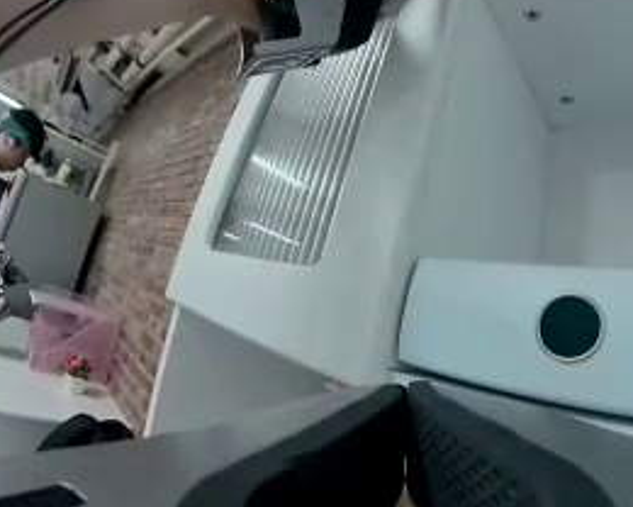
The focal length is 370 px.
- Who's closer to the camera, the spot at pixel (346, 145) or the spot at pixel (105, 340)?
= spot at pixel (346, 145)
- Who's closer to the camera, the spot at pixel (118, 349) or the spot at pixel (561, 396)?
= spot at pixel (561, 396)
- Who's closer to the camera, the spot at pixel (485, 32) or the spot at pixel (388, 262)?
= spot at pixel (388, 262)
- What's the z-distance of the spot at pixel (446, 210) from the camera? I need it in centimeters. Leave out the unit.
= 24.0
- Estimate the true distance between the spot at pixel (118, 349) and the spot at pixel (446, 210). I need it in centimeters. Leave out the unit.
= 171.6
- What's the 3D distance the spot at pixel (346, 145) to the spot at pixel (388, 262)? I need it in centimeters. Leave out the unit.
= 11.7
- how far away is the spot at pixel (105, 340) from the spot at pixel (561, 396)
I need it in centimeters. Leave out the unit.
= 185.1
